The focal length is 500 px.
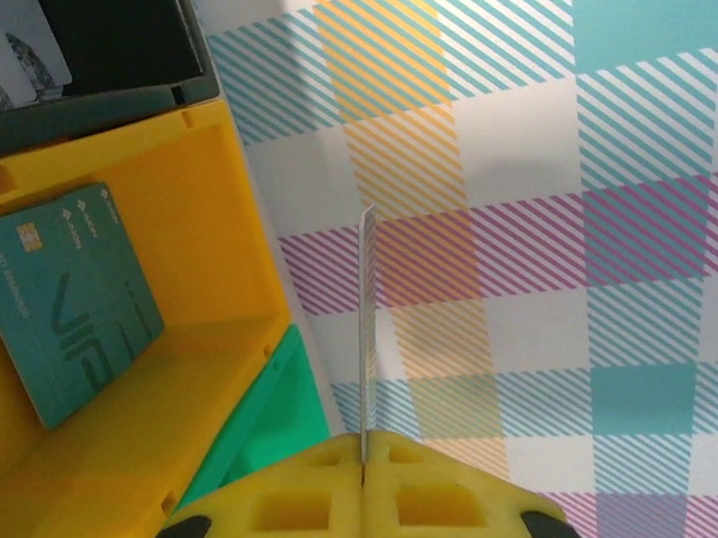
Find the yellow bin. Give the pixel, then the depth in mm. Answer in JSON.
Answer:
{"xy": [151, 384], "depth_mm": 225}

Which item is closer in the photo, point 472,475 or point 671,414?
point 472,475

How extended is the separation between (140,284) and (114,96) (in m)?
0.123

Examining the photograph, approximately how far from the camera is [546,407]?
0.494 meters

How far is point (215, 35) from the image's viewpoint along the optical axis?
382 mm

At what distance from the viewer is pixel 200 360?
23.7cm

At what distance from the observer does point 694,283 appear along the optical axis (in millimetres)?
403

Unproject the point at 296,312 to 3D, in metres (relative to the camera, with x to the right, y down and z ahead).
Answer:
(-0.059, 0.041, 0.471)

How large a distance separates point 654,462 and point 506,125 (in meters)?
0.381

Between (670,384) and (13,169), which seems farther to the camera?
(670,384)

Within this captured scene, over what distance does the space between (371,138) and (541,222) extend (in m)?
0.155

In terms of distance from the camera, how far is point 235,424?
0.207 metres

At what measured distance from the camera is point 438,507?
7.1 centimetres

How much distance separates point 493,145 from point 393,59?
0.327 ft

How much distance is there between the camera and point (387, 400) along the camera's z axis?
529 mm

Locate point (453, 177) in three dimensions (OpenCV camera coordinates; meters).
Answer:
(0.076, -0.074, 0.401)

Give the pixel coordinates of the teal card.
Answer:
(367, 334)

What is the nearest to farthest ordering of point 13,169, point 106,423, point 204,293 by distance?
point 13,169, point 106,423, point 204,293

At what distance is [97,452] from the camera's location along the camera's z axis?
18.7 centimetres
